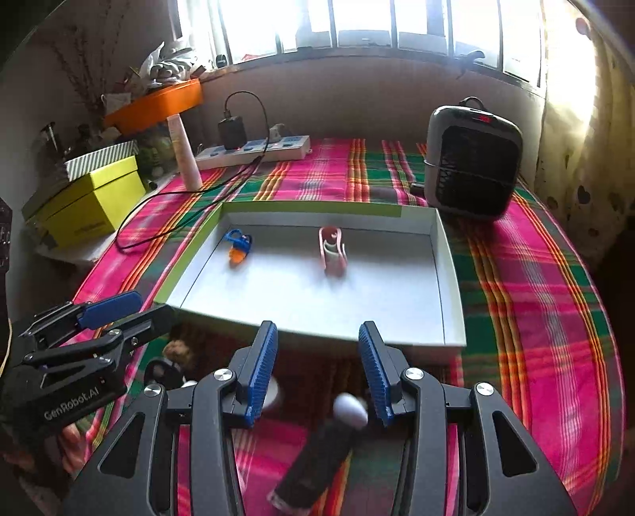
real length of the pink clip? 1.9 in.
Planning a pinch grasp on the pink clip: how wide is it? 0.9 in.
